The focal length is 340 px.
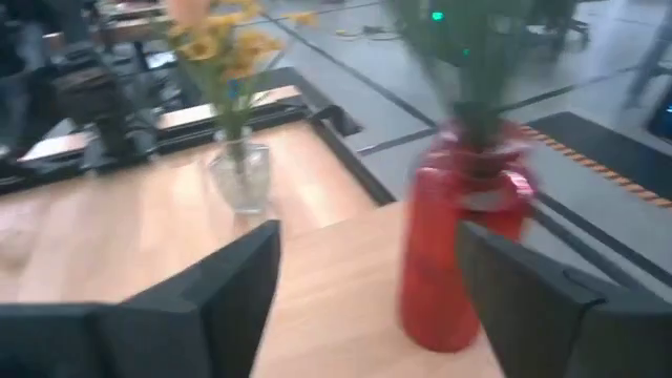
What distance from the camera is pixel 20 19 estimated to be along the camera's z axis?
0.394 metres

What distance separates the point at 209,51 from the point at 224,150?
0.176 metres

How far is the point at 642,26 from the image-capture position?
3.632 meters

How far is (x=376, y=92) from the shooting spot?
2875 millimetres

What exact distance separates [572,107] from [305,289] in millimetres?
2778

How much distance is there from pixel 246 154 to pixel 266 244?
38.2cm

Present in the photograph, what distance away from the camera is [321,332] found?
361 mm

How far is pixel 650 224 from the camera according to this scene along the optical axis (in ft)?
5.122

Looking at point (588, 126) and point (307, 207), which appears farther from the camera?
point (588, 126)

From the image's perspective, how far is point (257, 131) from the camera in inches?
27.89

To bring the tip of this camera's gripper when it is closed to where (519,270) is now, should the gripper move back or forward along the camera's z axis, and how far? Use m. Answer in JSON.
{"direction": "back", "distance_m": 0.033}

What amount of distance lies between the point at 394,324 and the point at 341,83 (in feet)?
9.577

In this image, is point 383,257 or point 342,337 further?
point 383,257

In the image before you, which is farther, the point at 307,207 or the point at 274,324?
the point at 307,207

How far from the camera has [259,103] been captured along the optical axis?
2.601 ft

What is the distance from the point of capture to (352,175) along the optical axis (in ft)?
1.890

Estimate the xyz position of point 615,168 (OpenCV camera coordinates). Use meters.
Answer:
(1.568, -0.102, 1.885)

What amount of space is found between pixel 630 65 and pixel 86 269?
4.021 metres

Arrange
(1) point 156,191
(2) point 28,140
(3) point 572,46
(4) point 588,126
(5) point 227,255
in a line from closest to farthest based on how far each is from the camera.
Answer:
(5) point 227,255 < (2) point 28,140 < (1) point 156,191 < (4) point 588,126 < (3) point 572,46

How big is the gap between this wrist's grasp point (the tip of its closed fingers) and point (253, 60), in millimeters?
292

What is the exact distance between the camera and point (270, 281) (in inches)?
3.98

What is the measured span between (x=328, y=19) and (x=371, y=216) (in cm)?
460.7

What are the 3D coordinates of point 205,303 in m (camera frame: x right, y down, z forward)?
(-0.023, 0.021, 0.061)

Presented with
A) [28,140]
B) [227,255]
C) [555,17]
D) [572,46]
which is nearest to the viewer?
[227,255]

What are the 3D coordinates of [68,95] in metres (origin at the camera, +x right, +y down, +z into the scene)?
(-0.302, -0.104, 0.385)

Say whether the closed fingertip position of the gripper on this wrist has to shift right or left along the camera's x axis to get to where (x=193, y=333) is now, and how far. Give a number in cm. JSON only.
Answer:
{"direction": "left", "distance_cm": 3.4}

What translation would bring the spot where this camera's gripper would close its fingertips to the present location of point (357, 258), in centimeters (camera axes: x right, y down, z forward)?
(1.9, 7.3, 32.7)
